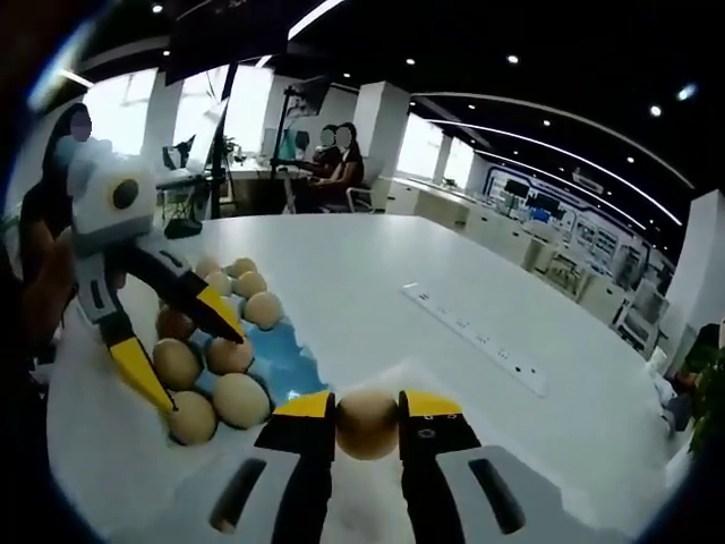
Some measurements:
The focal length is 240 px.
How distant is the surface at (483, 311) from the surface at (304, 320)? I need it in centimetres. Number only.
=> 31.2
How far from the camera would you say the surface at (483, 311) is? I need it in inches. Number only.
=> 15.7
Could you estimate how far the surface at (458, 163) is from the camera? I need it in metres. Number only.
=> 5.564
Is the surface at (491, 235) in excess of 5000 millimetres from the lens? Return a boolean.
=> false
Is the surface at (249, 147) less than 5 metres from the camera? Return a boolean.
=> true
